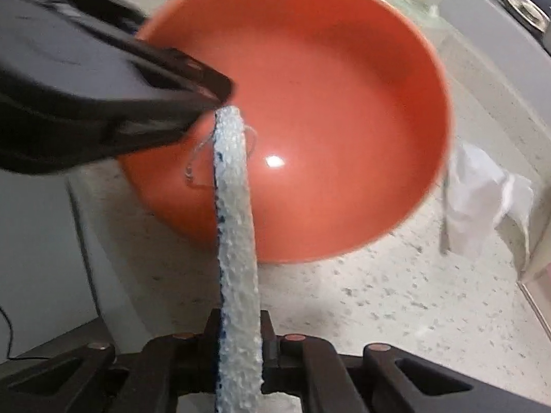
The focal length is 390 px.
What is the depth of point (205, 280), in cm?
18.7
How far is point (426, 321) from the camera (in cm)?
20.8
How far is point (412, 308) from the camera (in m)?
0.209
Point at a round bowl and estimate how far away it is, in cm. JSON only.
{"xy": [331, 75], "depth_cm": 17.0}
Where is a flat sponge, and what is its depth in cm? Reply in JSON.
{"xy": [236, 255], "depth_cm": 10.2}
